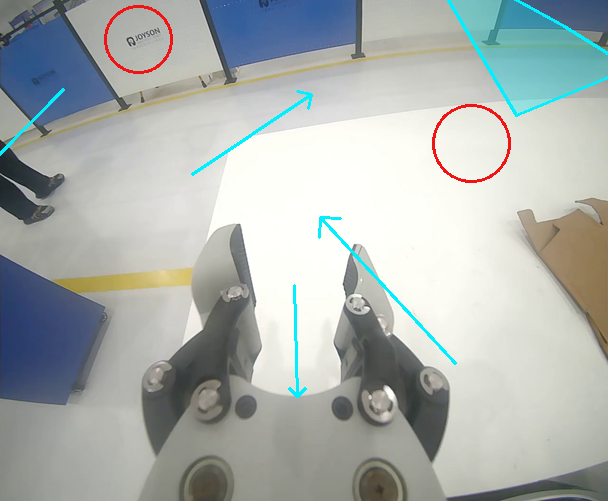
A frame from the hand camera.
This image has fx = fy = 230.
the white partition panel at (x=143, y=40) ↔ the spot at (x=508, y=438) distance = 3.50 m
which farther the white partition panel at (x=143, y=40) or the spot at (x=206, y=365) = the white partition panel at (x=143, y=40)
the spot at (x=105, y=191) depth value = 1.71 m
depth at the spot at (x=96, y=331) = 1.05 m
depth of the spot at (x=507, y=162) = 0.36 m
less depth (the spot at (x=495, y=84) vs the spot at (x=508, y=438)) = the spot at (x=508, y=438)
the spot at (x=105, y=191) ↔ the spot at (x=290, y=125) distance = 1.54 m
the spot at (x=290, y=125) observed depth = 1.79 m
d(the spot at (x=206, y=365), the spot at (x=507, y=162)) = 0.51 m
